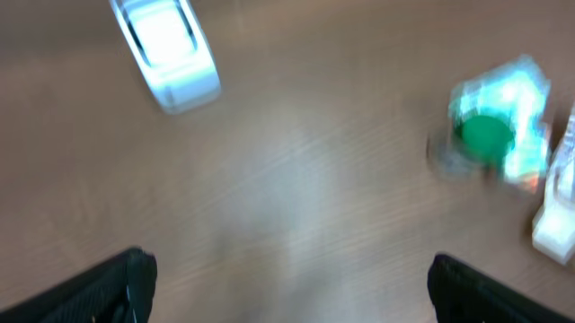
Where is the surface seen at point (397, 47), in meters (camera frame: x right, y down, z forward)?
(0.184, -0.195, 0.490)

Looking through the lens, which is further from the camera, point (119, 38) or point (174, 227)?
point (119, 38)

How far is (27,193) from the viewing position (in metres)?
0.391

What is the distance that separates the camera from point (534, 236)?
1.240ft

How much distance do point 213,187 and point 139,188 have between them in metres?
0.101

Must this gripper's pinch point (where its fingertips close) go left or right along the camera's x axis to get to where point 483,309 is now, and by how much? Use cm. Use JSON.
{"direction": "right", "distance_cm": 4.8}

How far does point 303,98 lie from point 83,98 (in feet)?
1.094

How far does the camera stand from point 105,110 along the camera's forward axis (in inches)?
17.01

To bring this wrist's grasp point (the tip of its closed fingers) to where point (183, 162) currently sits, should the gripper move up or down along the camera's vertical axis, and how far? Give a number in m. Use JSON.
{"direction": "up", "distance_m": 0.033}

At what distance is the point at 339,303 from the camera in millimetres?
368

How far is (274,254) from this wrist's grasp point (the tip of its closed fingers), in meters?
0.300

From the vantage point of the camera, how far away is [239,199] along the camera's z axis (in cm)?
40.1

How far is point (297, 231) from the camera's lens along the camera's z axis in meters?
0.393

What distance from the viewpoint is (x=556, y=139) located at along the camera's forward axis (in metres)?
0.452

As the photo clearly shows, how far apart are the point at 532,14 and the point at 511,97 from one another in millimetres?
223

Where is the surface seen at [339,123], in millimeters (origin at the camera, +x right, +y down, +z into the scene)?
(76, -59, 443)

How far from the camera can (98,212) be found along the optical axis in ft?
1.271

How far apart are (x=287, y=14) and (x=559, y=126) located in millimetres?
476

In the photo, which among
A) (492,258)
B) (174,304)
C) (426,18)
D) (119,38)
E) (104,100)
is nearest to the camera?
(174,304)

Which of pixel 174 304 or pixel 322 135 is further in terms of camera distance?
pixel 322 135

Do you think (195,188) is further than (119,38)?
No

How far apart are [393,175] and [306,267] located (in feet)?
0.591

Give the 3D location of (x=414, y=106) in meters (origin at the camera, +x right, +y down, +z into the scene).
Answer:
(0.198, -0.089, 0.458)

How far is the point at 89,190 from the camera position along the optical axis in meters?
0.395

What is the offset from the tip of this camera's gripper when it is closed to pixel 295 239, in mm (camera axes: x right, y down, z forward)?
(9, 68, 294)

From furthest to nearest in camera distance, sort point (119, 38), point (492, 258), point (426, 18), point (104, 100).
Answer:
point (426, 18)
point (119, 38)
point (104, 100)
point (492, 258)

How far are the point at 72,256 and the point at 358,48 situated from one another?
1.688 feet
